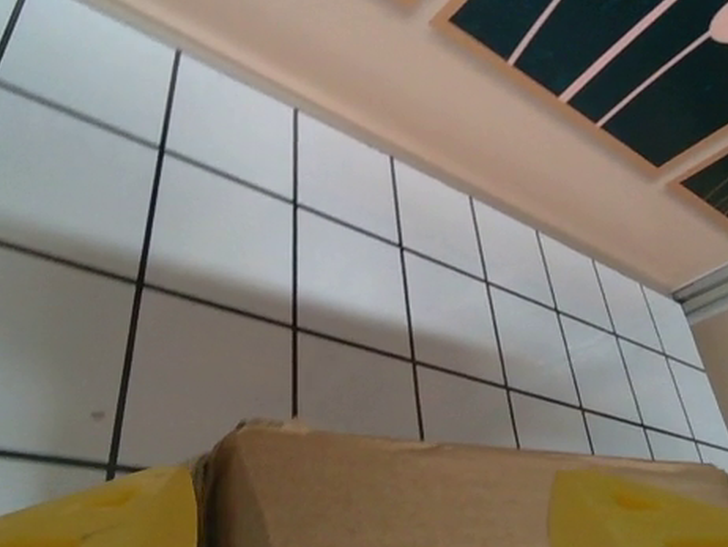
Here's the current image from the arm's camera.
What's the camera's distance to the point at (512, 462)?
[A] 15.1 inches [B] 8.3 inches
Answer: [B] 8.3 inches
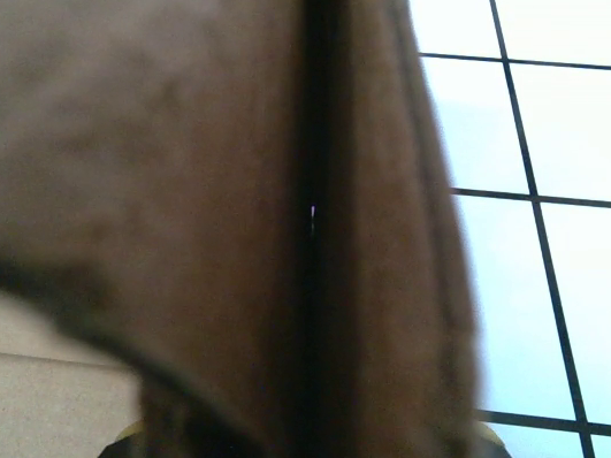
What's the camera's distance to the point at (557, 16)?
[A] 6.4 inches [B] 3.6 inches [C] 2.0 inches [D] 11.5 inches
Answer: [D] 11.5 inches
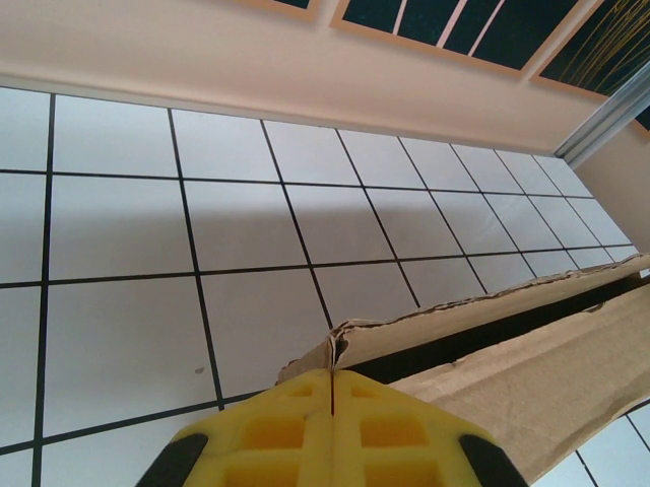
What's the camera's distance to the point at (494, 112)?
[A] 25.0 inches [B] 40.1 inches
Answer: [A] 25.0 inches
